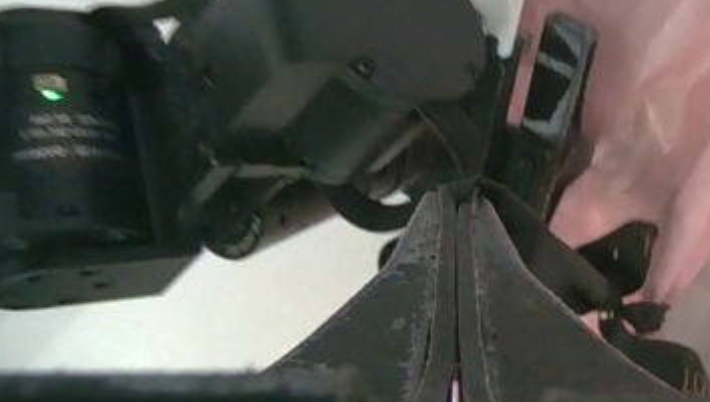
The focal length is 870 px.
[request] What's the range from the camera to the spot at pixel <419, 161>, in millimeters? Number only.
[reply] 266
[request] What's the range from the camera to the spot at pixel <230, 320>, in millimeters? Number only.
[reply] 500
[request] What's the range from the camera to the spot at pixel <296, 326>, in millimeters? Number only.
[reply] 484
